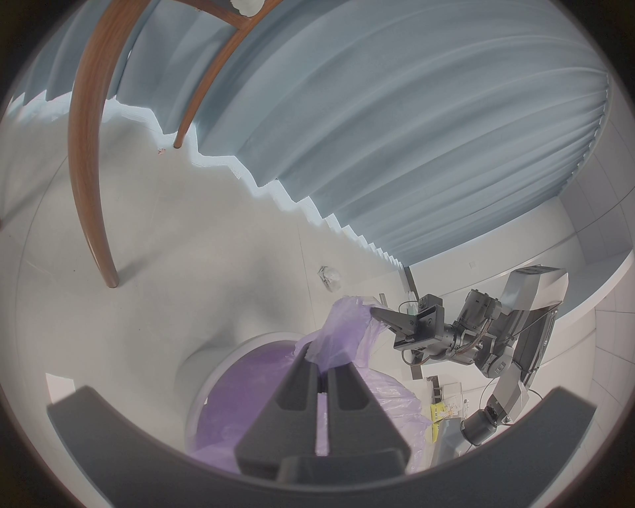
Can you see whether the spot at pixel (222,113) or the spot at pixel (258,112) is farther from the camera? the spot at pixel (258,112)
Let me know the depth of the spot at pixel (321,170). (Unit: centimeters) Roughly is fine. Spell it out. sixty centimetres
Distance between the spot at pixel (205,175) and the spot at pixel (185,124) please
(Unit: centimeters) Roughly is fine. Spell it out. sixteen centimetres
By what amount is the spot at pixel (443,262) deeper than the spot at pixel (429,189) in centimeters? Roughly is fine. Spell it out. one hundred thirty-six centimetres
Camera distance of the spot at pixel (205,175) in centimeters? Roughly is fine. Spell it out. forty-four centimetres
depth from camera for the spot at pixel (185,124)
(Unit: centimeters) Roughly is fine. Spell it out. thirty-two centimetres
